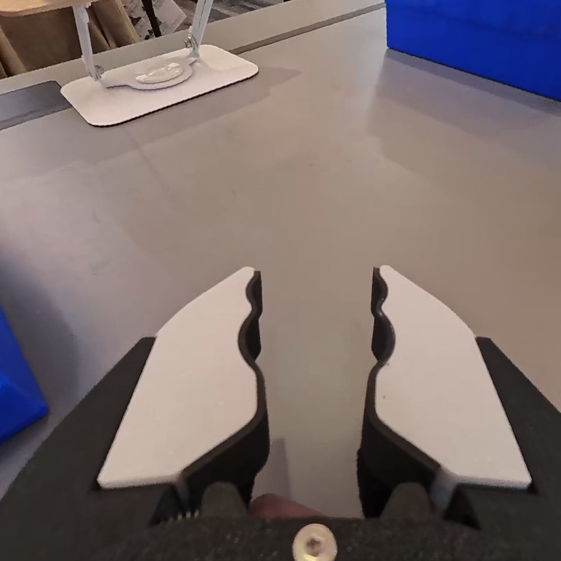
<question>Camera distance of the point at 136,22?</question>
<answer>216.3 cm</answer>
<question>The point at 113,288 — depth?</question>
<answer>26.5 cm</answer>
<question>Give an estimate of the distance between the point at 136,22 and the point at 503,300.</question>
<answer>257.8 cm</answer>
